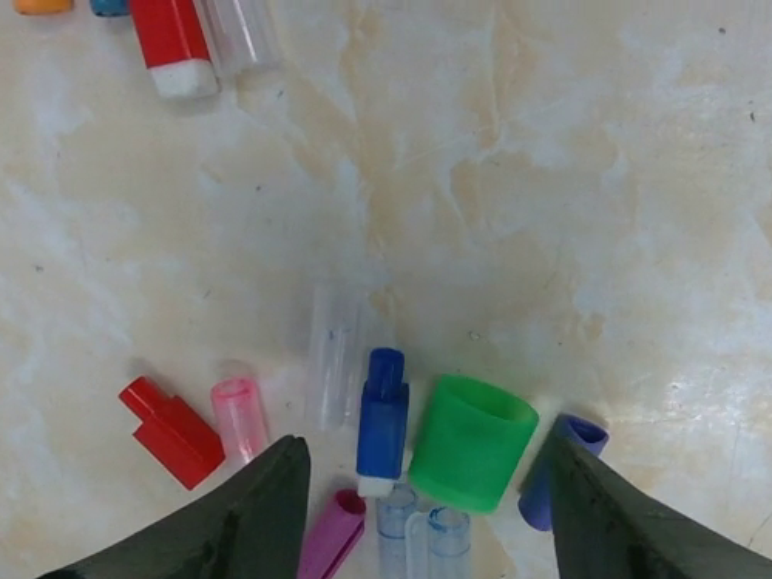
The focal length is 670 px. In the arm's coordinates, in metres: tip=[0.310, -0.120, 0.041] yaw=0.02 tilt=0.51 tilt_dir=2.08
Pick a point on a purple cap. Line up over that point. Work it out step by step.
Purple cap: at (332, 539)
Spot straight below the gripper: (447, 416)
Gap right in the image ≈ -0.033 m
Gap up in the image ≈ -0.045 m
Image right, in the arm's axes = (cos(yaw), sin(yaw)) = (cos(0.02), sin(0.02)) = (1.000, 0.020)
Image up, in the arm's axes = (-sin(yaw), cos(yaw)) = (-0.020, 1.000)
Move = gap right × image right + gap up × image up = -0.033 × (1.000, 0.020) + (-0.045) × (-0.020, 1.000) = (-0.032, -0.046) m
New position = tip + move = (0.310, -0.120) + (-0.032, -0.046) = (0.278, -0.166) m
Distance to move = √((-0.032)² + (-0.046)²) = 0.056 m
Lined up before the move (within 0.02 m)? 0.056 ≥ 0.02, so no
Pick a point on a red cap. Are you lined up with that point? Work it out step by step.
Red cap: at (173, 433)
Spot straight below the gripper: (447, 416)
Gap right in the image ≈ -0.077 m
Gap up in the image ≈ -0.013 m
Image right, in the arm's axes = (cos(yaw), sin(yaw)) = (cos(0.02), sin(0.02)) = (1.000, 0.020)
Image up, in the arm's axes = (-sin(yaw), cos(yaw)) = (-0.020, 1.000)
Move = gap right × image right + gap up × image up = -0.077 × (1.000, 0.020) + (-0.013) × (-0.020, 1.000) = (-0.077, -0.015) m
New position = tip + move = (0.310, -0.120) + (-0.077, -0.015) = (0.233, -0.135) m
Distance to move = √((-0.077)² + (-0.015)²) = 0.078 m
Lined up (within 0.02 m)? 0.078 ≥ 0.02, so no
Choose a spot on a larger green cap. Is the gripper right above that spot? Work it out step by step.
Larger green cap: at (477, 428)
Spot straight below the gripper: (447, 416)
Gap right in the image ≈ 0.008 m
Gap up in the image ≈ -0.002 m
Image right, in the arm's axes = (cos(yaw), sin(yaw)) = (cos(0.02), sin(0.02)) = (1.000, 0.020)
Image up, in the arm's axes = (-sin(yaw), cos(yaw)) = (-0.020, 1.000)
Move = gap right × image right + gap up × image up = 0.008 × (1.000, 0.020) + (-0.002) × (-0.020, 1.000) = (0.008, -0.002) m
New position = tip + move = (0.310, -0.120) + (0.008, -0.002) = (0.318, -0.122) m
Distance to move = √(0.008² + (-0.002)²) = 0.008 m
Lined up (within 0.02 m)? 0.008 < 0.02, so yes
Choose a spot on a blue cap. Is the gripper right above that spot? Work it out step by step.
Blue cap: at (382, 425)
Spot straight below the gripper: (447, 416)
Gap right in the image ≈ -0.016 m
Gap up in the image ≈ -0.004 m
Image right, in the arm's axes = (cos(yaw), sin(yaw)) = (cos(0.02), sin(0.02)) = (1.000, 0.020)
Image up, in the arm's axes = (-sin(yaw), cos(yaw)) = (-0.020, 1.000)
Move = gap right × image right + gap up × image up = -0.016 × (1.000, 0.020) + (-0.004) × (-0.020, 1.000) = (-0.016, -0.004) m
New position = tip + move = (0.310, -0.120) + (-0.016, -0.004) = (0.294, -0.124) m
Distance to move = √((-0.016)² + (-0.004)²) = 0.016 m
Lined up (within 0.02 m)? 0.016 < 0.02, so yes
